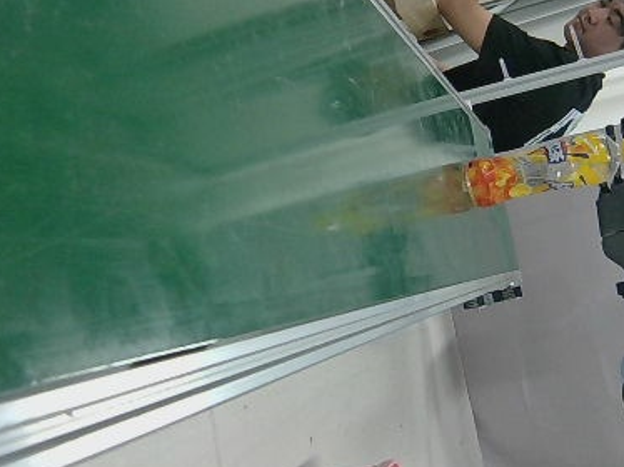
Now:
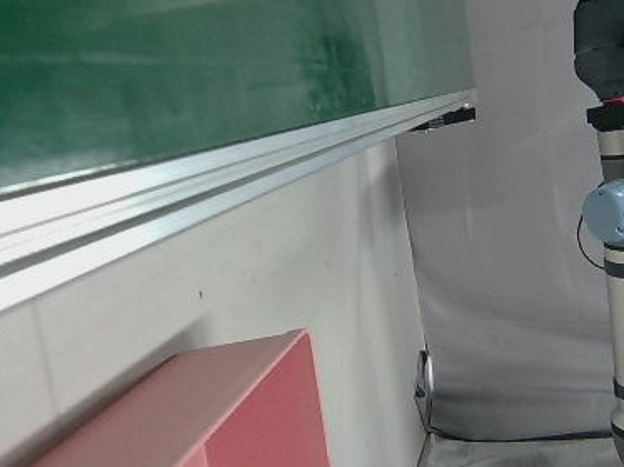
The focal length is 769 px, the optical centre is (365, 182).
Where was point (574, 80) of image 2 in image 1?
[603, 259]
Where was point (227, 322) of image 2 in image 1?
[330, 464]
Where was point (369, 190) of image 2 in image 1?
[433, 364]
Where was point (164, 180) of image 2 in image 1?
[352, 319]
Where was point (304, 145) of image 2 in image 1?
[404, 308]
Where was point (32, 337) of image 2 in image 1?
[213, 456]
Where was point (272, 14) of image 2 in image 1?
[384, 232]
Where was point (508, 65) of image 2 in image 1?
[547, 248]
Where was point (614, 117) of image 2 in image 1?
out of view
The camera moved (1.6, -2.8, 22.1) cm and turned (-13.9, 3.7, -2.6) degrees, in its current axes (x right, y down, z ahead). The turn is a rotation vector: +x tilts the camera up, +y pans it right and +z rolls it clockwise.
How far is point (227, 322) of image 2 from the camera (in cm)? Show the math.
Same point in image 1: (330, 464)
Lens distortion: small
With the camera's turn undone = (330, 464) rotated by (13.9, -3.7, 2.6) degrees = (275, 264)
Shift in y = 264 − 322 = -58 px
Pixels from centre = 264 − 182 = 82 px
Depth = (focal length × move down − pixels from centre × move ahead) ÷ shift = (769 × (-2.8) − 82 × 22.1) ÷ (-58) = (-2153.2 − 1812.2) ÷ (-58) = -3965.4 ÷ (-58) = 68.4 cm
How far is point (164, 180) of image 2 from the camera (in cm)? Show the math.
Same point in image 1: (352, 319)
Lens distortion: small
With the camera's turn undone = (352, 319) rotated by (13.9, -3.7, 2.6) degrees = (301, 129)
Shift in x = 301 − 164 = 137 px
Pixels from centre = 301 − 365 = -64 px
Depth = (focal length × move right − pixels from centre × move ahead) ÷ shift = (769 × 1.6 − (-64) × 22.1) ÷ 137 = (1230.4 − (-1414.4)) ÷ 137 = 2644.8 ÷ 137 = 19.3 cm
